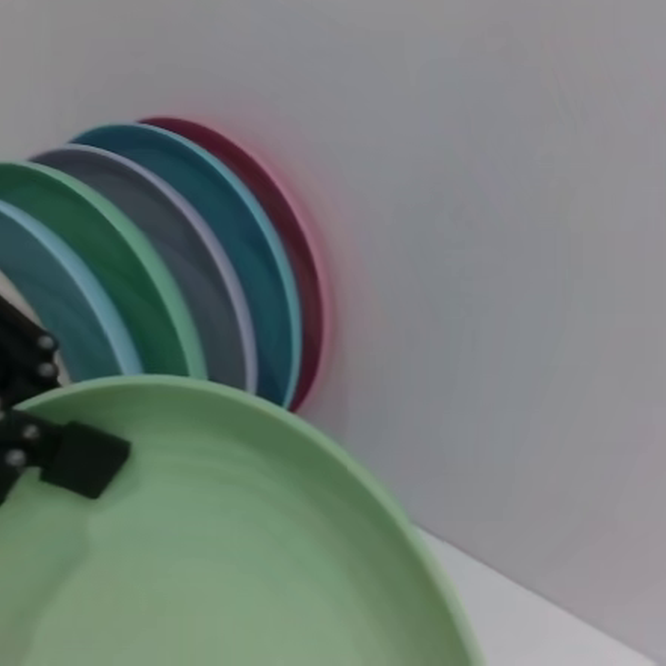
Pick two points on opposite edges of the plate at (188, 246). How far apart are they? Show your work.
True size ≈ 13.1 cm
Edges: (81, 145), (256, 360)
Size in the image = √((256 − 81)² + (360 − 145)²) = 277 px
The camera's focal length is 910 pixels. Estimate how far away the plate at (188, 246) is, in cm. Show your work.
Distance = focal length × true size / size in the image = 910 × 13.1 / 277 = 43.0 cm
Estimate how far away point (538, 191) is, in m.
0.386
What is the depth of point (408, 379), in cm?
46.5
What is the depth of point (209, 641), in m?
0.297
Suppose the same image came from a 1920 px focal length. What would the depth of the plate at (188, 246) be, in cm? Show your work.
Distance = focal length × true size / size in the image = 1920 × 13.1 / 277 = 90.8 cm
